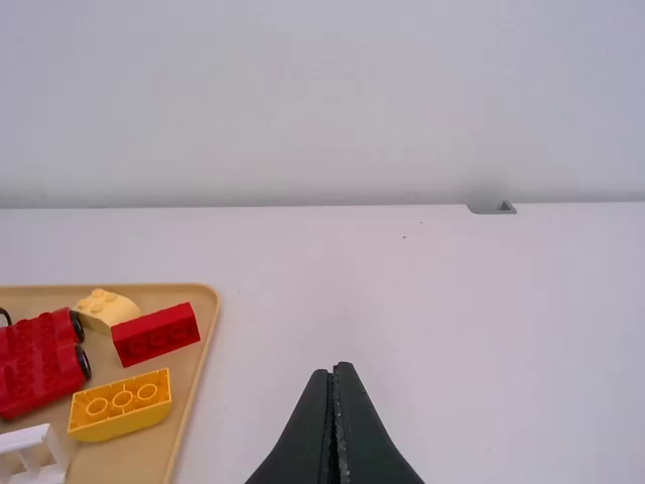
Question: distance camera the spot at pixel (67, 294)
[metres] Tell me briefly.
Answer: Somewhere near 0.395 m.

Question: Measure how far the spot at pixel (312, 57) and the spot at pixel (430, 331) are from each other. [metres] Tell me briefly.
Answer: The distance is about 0.351 m.

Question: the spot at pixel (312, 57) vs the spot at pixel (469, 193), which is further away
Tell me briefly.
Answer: My answer is the spot at pixel (469, 193).

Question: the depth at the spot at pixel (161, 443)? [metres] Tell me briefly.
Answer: I'd say 0.269 m.

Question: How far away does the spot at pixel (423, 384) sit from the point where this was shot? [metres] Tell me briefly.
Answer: About 0.314 m from the camera.

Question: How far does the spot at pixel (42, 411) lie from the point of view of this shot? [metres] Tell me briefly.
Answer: The camera is 0.285 m from the spot at pixel (42, 411).

